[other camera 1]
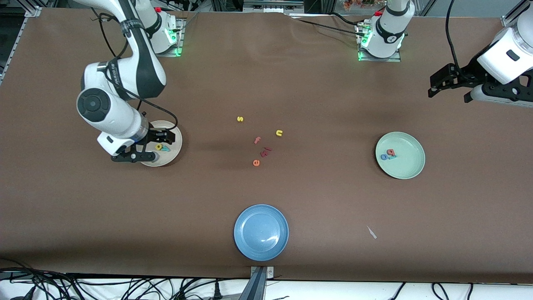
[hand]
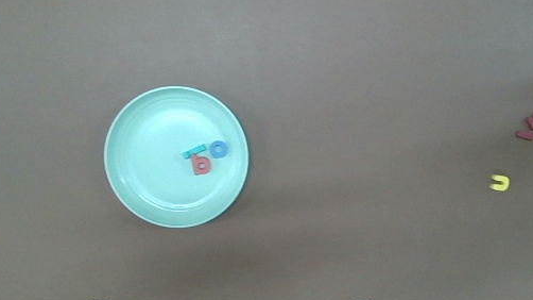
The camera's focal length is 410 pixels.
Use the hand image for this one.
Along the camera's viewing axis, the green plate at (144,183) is 587mm out.
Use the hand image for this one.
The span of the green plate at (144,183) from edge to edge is 198mm.
